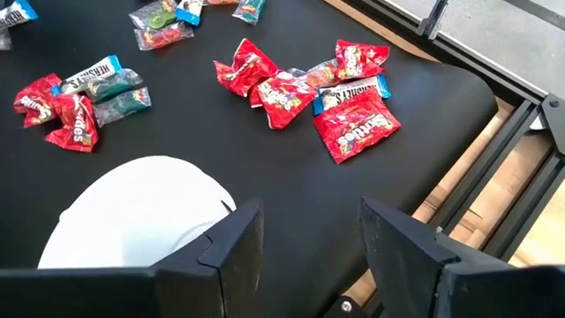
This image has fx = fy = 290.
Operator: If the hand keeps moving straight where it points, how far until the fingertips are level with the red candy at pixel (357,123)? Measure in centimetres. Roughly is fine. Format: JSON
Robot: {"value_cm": 22}
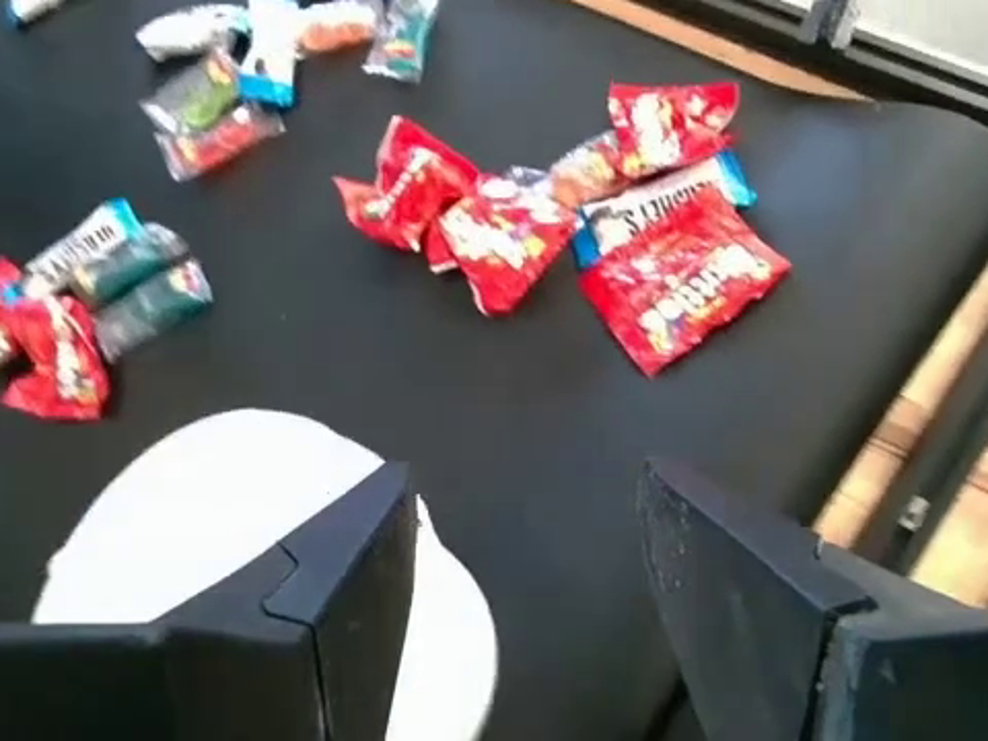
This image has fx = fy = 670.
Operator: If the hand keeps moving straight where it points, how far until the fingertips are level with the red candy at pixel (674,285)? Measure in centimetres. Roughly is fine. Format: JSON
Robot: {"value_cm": 22}
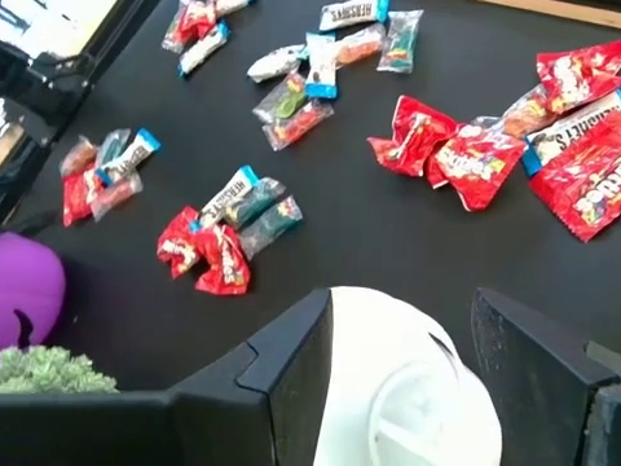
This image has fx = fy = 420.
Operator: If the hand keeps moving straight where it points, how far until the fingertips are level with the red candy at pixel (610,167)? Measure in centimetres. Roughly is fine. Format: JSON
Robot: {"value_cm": 20}
